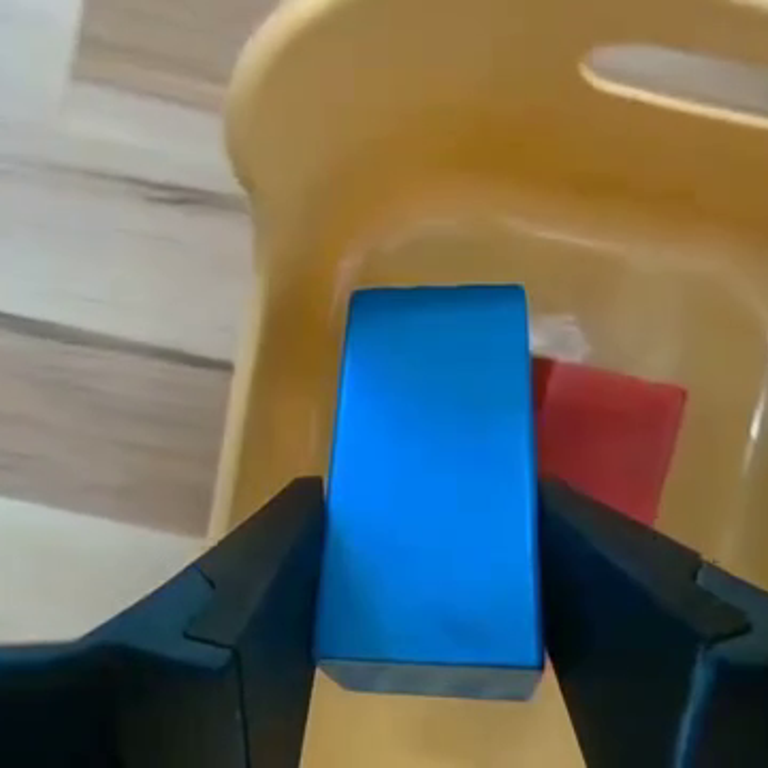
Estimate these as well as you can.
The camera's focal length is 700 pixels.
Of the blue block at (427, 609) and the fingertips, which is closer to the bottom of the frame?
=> The blue block at (427, 609) is closer to the bottom edge than the fingertips.
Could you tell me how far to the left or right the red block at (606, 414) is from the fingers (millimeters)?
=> It's 38mm to the right.
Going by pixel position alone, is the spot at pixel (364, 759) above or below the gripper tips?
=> The spot at pixel (364, 759) appears below the gripper tips in the image.
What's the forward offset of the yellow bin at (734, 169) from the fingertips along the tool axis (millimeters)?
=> Something like 39mm.
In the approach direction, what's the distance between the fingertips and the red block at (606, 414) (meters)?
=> 0.033m.
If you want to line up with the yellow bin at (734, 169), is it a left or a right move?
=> Hmm, right.
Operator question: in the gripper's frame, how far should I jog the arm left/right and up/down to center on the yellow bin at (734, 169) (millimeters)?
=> Shift 58mm to the right and 48mm up.
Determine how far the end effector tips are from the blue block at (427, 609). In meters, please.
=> Close to 0.024m.
